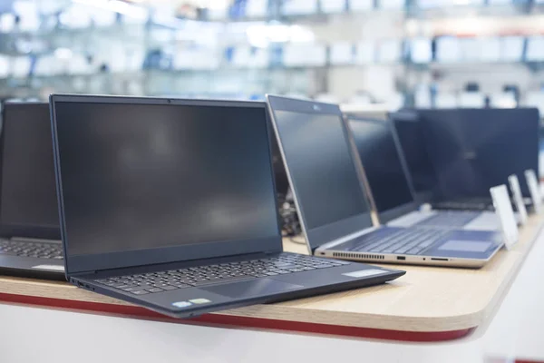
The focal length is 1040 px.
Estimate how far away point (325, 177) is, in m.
1.634
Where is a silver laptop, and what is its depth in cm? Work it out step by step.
Pixel: (349, 201)
Endpoints: (267, 100), (481, 265)
Apparent span = sqrt((481 - 267)**2 + (265 - 100)**2) = 270 px
True span ~ 41.9 cm
Distance from the camera = focal length * true span / apparent span = 1040 * 41.9 / 270 = 161.4 cm
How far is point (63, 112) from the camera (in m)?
1.316
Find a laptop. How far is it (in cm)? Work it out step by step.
Pixel: (180, 206)
Endpoints: (53, 132), (382, 282)
Apparent span = sqrt((382 - 53)**2 + (282 - 132)**2) = 362 px
True span ~ 47.6 cm
Distance from the camera = focal length * true span / apparent span = 1040 * 47.6 / 362 = 136.8 cm
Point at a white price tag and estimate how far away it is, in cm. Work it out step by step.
Pixel: (505, 215)
Endpoints: (498, 186), (512, 246)
Apparent span = sqrt((512 - 498)**2 + (246 - 186)**2) = 62 px
True span ~ 9.7 cm
Distance from the camera = focal length * true span / apparent span = 1040 * 9.7 / 62 = 162.7 cm
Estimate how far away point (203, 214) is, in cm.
142.5
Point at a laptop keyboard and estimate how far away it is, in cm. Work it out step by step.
Pixel: (217, 274)
Endpoints: (97, 281), (345, 261)
Apparent span = sqrt((345 - 97)**2 + (281 - 261)**2) = 249 px
True span ~ 31.7 cm
Distance from the camera = focal length * true span / apparent span = 1040 * 31.7 / 249 = 132.4 cm
